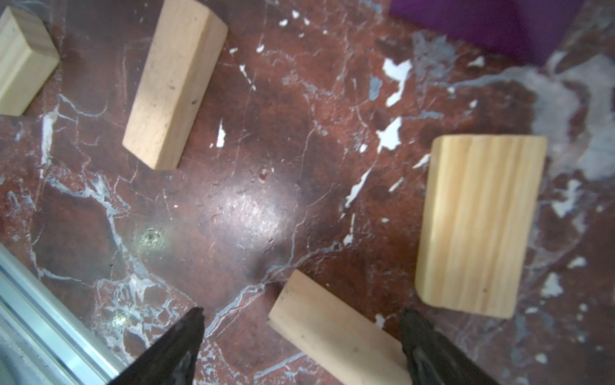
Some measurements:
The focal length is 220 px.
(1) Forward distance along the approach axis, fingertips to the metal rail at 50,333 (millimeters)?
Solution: About 55 millimeters along the axis.
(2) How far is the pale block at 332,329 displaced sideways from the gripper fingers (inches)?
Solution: 0.6 inches right, approximately.
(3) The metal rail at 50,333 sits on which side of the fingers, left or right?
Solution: Left, as far as I can tell.
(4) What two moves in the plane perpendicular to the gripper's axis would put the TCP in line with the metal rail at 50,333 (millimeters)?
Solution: The gripper should go 210 millimeters left and 94 millimeters down.
